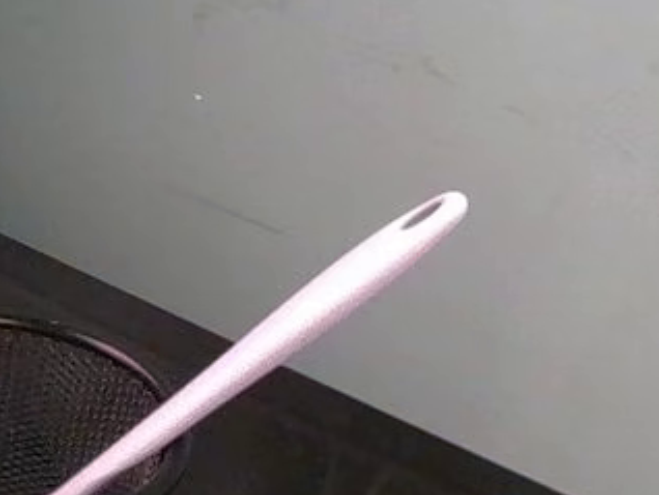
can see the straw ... 0
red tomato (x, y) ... can't see any red tomato
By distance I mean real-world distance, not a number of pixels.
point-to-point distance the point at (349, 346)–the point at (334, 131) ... 19.9 centimeters
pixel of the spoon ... (287, 334)
